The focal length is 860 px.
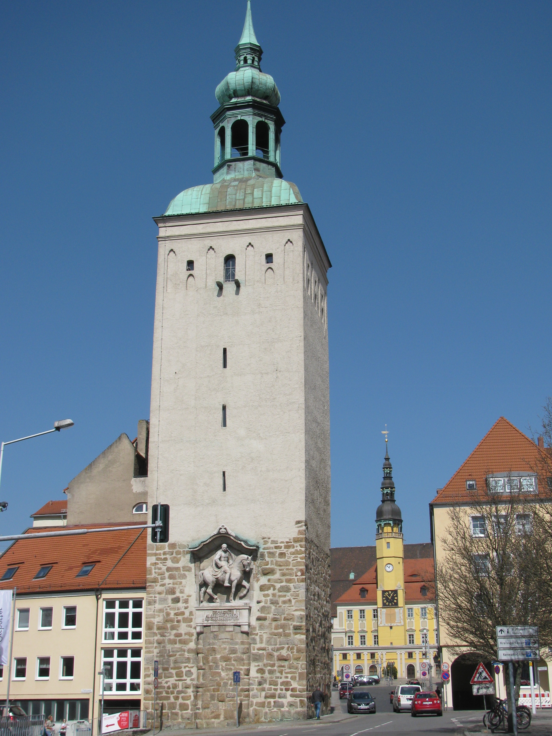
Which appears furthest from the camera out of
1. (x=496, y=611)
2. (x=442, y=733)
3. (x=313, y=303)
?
(x=313, y=303)

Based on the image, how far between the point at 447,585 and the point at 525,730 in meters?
7.95

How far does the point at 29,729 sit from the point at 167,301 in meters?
14.4

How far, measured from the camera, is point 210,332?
29266mm

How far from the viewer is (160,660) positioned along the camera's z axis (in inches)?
1038

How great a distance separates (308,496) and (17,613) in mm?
11118

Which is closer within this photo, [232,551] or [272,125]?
[232,551]

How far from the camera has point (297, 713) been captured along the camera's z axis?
25219 mm

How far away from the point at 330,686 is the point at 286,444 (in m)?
9.32

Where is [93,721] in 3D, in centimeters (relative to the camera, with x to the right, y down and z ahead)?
(-558, 1081, 2627)

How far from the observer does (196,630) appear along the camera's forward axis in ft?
86.1

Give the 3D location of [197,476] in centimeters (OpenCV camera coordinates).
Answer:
(-255, 353, 2795)

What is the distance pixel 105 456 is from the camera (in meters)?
34.8

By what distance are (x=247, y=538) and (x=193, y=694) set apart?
4870mm

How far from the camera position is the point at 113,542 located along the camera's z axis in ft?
104

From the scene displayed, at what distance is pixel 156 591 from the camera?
27.0 metres

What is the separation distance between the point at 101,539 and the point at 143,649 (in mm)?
6164

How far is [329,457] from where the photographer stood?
32.2 m

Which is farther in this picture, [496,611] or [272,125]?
[272,125]

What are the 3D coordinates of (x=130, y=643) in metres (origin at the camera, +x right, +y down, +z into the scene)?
(-4.67, 8.86, 27.62)

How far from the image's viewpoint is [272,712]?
2536 cm

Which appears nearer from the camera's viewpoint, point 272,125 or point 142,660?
point 142,660

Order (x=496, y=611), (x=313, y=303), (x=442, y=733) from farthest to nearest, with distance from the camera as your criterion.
(x=313, y=303)
(x=496, y=611)
(x=442, y=733)
